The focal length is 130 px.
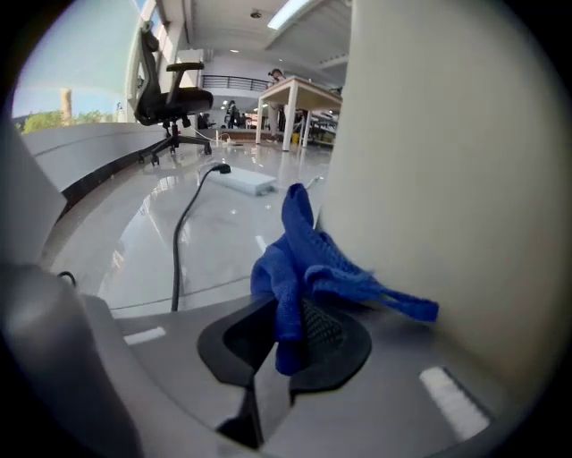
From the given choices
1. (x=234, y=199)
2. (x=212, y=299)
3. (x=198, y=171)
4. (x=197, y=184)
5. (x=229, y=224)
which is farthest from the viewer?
(x=198, y=171)

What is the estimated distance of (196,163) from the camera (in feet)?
2.040

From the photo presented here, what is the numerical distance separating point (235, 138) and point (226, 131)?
33.5 cm

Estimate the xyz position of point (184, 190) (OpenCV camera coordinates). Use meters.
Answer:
(-0.321, -0.107, 0.348)

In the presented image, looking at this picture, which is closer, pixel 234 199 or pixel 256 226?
pixel 256 226

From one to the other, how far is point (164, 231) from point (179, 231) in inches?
1.48

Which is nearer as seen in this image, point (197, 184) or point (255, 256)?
point (255, 256)

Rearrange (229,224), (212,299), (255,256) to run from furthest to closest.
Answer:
(229,224), (255,256), (212,299)

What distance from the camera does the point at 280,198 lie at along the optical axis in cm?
36.3

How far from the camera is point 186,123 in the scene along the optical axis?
75.3 cm

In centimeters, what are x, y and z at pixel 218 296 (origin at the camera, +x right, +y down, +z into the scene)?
(-8.6, 8.7, 14.2)

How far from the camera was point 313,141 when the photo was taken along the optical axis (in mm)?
3632

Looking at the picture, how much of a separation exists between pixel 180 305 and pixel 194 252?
8.4cm

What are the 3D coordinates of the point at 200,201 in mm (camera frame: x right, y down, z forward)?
(-218, -57, 295)

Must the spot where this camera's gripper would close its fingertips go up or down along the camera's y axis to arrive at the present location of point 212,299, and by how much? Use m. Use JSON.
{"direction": "down", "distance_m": 0.037}

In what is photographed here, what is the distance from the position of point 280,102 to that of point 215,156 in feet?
5.244

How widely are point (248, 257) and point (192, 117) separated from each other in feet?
9.728

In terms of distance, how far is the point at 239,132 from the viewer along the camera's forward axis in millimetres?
2915

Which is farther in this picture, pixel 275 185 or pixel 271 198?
pixel 275 185

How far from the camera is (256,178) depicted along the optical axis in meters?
0.376

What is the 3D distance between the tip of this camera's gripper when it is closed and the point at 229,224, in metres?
0.186

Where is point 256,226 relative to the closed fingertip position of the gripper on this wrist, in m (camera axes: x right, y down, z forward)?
(-0.054, -0.050, 0.146)

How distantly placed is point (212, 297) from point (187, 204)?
0.257 m

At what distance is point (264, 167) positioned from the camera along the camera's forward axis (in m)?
0.631

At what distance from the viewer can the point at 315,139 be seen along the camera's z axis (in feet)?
11.946

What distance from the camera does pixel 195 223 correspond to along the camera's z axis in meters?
0.236
